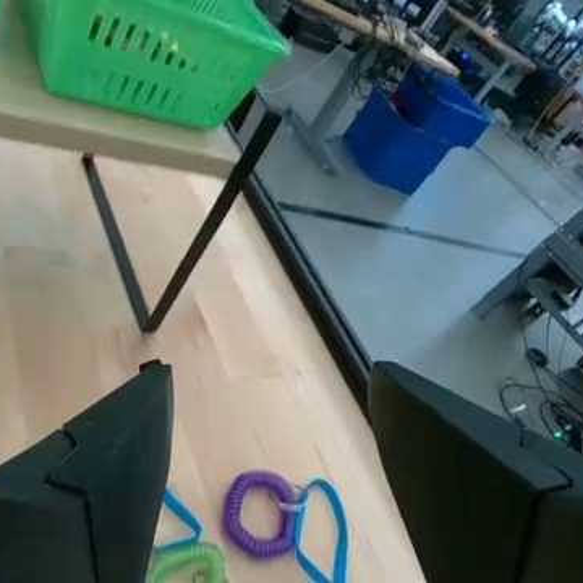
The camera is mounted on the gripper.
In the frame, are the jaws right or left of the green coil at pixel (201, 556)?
right

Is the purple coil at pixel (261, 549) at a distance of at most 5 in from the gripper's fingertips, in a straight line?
no

